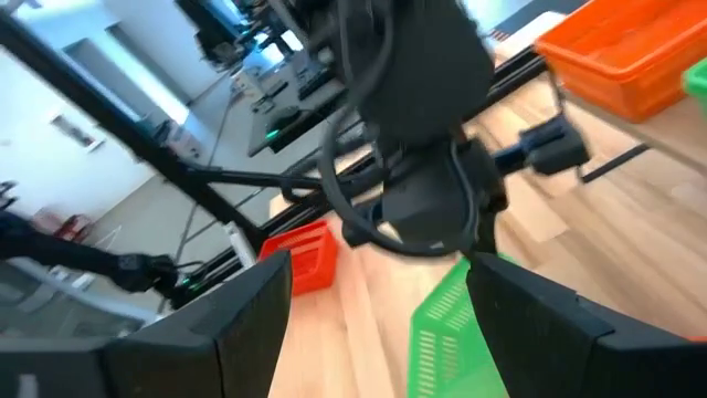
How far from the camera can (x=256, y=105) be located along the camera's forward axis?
4.052ft

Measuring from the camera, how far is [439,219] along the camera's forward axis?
8.23 inches

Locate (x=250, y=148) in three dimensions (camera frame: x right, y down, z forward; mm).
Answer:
(-298, -159, 1069)

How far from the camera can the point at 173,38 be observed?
4.744m

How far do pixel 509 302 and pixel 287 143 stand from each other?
101.5cm

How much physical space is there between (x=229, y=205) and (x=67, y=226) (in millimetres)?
5541

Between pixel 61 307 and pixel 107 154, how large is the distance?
431.0cm

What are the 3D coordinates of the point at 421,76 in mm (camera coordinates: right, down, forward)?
(32, -57, 163)

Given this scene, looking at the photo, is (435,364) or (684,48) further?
(435,364)

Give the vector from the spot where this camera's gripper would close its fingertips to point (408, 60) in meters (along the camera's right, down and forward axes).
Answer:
(0.015, -0.082, 0.051)

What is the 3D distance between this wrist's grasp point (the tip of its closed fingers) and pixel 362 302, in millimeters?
445

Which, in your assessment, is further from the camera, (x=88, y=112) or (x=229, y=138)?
(x=229, y=138)

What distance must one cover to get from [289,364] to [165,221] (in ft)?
12.672

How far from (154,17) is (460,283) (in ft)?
18.078

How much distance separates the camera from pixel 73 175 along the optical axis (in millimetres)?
4772

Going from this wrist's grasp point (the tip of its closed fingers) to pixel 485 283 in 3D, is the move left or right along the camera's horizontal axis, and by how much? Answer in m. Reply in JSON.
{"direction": "right", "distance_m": 0.025}

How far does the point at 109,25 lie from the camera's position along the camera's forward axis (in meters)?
4.410

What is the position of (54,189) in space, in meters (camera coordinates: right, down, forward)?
(-3.952, -0.169, 4.750)

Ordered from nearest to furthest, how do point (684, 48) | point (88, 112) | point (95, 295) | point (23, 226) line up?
1. point (684, 48)
2. point (88, 112)
3. point (23, 226)
4. point (95, 295)

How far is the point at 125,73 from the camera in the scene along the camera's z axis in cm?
464.2

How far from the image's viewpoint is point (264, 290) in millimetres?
79

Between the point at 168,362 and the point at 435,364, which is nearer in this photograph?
the point at 168,362

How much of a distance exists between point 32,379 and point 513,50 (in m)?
0.871

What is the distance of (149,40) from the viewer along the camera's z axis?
4656 mm

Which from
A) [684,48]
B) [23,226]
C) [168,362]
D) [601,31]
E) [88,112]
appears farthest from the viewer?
[23,226]

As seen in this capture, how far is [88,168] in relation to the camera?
4.822 metres

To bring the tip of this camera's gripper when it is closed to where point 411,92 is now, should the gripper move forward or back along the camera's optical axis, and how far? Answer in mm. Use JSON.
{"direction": "forward", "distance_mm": 56}
